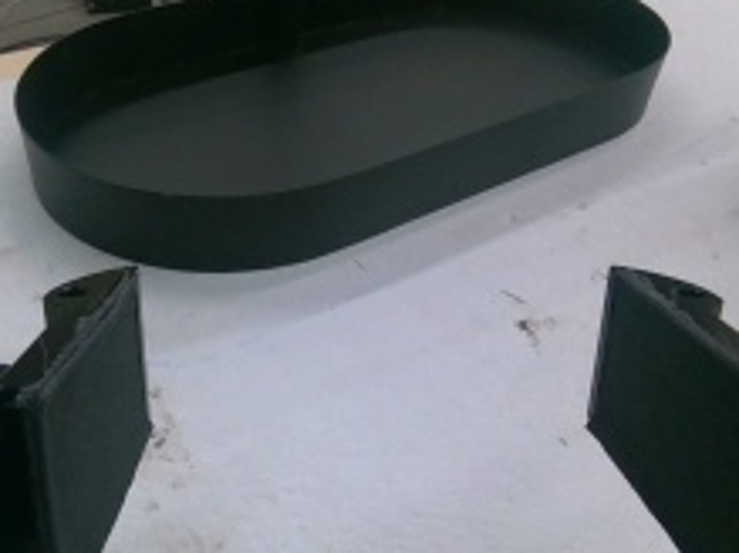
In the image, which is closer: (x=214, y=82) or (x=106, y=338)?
(x=106, y=338)

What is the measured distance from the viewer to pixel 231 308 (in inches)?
8.94

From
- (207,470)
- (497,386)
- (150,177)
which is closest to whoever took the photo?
(207,470)

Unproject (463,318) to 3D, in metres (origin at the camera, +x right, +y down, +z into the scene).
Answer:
(0.029, 0.013, 0.233)

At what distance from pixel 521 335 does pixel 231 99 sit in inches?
7.03

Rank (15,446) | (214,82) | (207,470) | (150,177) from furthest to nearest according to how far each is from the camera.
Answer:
(214,82) > (150,177) > (207,470) > (15,446)

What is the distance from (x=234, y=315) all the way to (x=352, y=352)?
3.9cm

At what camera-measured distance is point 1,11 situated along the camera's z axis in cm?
193.4

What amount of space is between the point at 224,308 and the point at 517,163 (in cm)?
13.4

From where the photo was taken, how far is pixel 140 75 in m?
0.33

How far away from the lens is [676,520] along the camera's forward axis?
9.3cm

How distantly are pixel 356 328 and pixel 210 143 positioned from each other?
121 millimetres

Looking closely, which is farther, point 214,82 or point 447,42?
point 447,42

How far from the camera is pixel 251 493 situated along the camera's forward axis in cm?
17.7

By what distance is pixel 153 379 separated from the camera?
0.664 ft

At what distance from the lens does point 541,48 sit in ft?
1.31

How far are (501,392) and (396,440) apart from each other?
1.43 inches

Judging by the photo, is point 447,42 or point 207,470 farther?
point 447,42

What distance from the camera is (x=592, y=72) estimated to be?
382mm

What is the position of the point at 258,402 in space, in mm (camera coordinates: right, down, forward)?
(-31, 35, 200)

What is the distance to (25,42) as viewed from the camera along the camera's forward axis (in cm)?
180.6

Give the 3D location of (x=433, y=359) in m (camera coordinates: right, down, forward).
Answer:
(0.019, 0.025, 0.219)

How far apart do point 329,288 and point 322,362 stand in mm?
33
